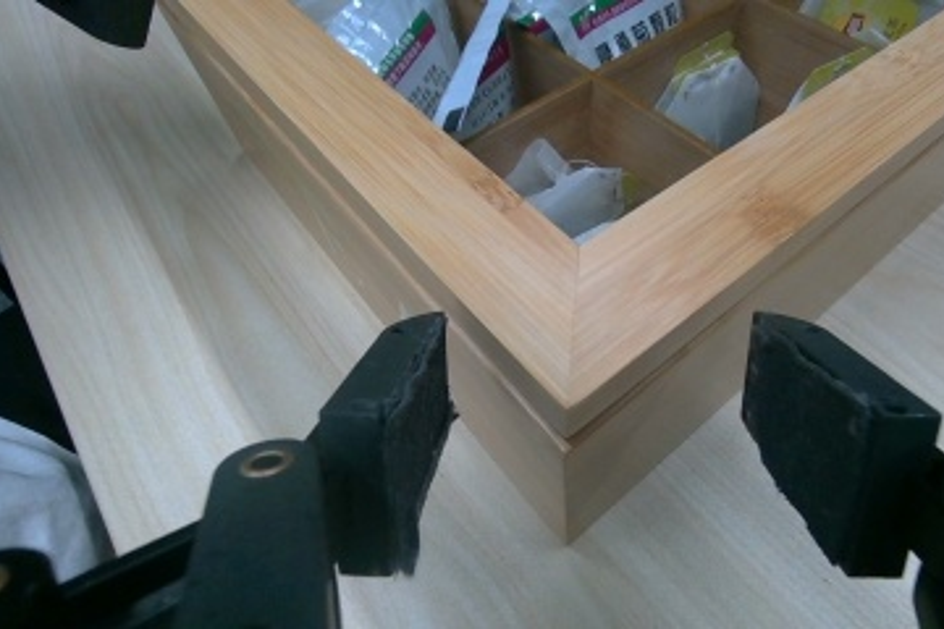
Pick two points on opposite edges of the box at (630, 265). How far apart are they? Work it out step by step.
True size: about 12.6 cm
Edges: (630, 53), (630, 486)
Size in pixels = 486 - 53 = 433 px
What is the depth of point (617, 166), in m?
0.170
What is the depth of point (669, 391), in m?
0.110
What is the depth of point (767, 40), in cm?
18.8
